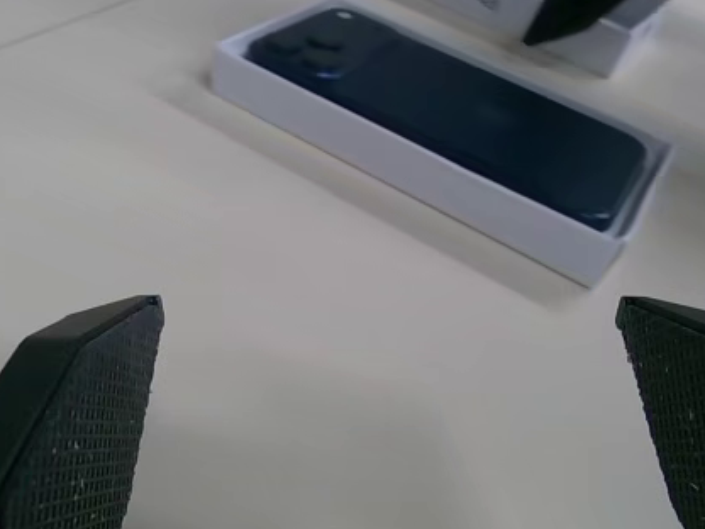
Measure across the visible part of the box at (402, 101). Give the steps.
Real size ≈ 17.0 cm
Edge pixels: (255, 28), (640, 221)
Size in the image = sqrt((640 - 255)^2 + (221 - 28)^2) = 431 px
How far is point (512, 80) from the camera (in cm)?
29.4
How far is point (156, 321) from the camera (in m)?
0.102
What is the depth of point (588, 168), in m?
0.244
